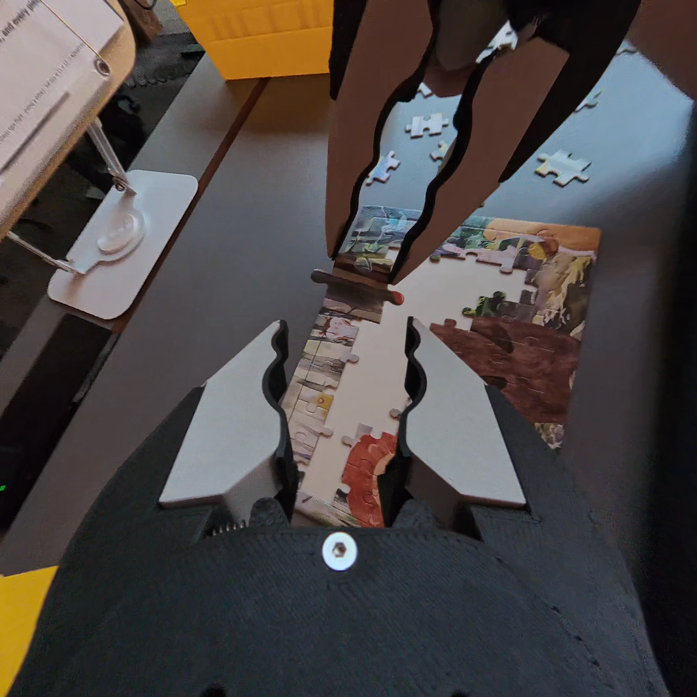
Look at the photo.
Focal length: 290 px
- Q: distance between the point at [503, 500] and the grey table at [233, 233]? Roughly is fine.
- 15 inches
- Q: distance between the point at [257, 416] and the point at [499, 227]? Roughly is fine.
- 11 inches
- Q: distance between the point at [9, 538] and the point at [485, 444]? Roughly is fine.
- 19 inches
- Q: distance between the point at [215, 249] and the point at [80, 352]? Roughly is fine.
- 8 inches
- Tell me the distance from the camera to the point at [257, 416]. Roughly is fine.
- 3 inches
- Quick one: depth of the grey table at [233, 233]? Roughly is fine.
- 14 inches
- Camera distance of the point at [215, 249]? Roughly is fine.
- 14 inches
